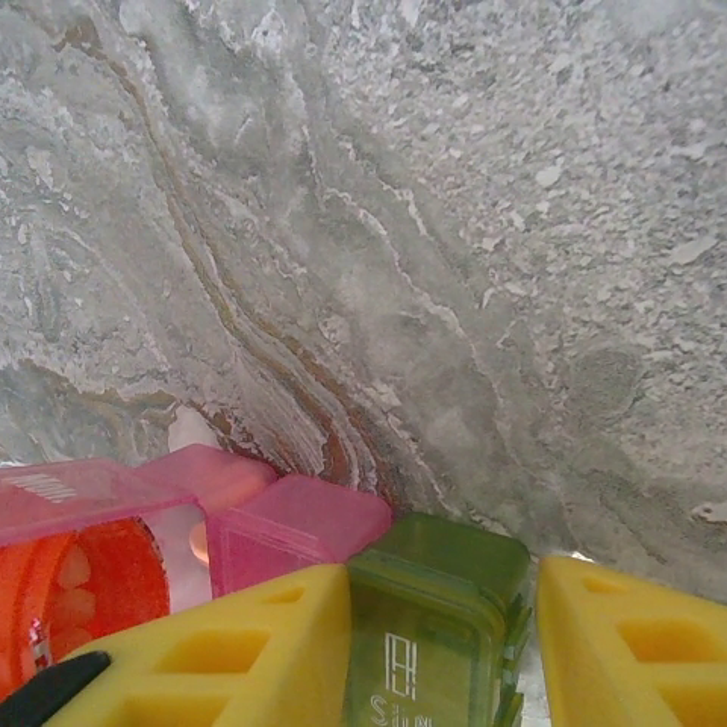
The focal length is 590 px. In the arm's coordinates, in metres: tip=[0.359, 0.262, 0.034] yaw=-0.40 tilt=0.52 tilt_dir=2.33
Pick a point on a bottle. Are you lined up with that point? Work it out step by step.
Bottle: at (35, 614)
Going straight down, the gripper lands at: (444, 588)
Offset right in the image ≈ -0.055 m
Offset up in the image ≈ -0.003 m
Image right, in the arm's axes = (cos(yaw), sin(yaw)) = (cos(-0.40), sin(-0.40)) = (0.921, -0.389)
Image up, in the arm's axes = (-sin(yaw), cos(yaw)) = (0.389, 0.921)
Move = offset right × image right + offset up × image up = -0.055 × (0.921, -0.389) + (-0.003) × (0.389, 0.921) = (-0.052, 0.019) m
Target = tip + move = (0.359, 0.262) + (-0.052, 0.019) = (0.307, 0.281) m
Length of the move = √((-0.052)² + 0.019²) = 0.055 m
Lined up (within 0.02 m)? 0.055 ≥ 0.02, so no
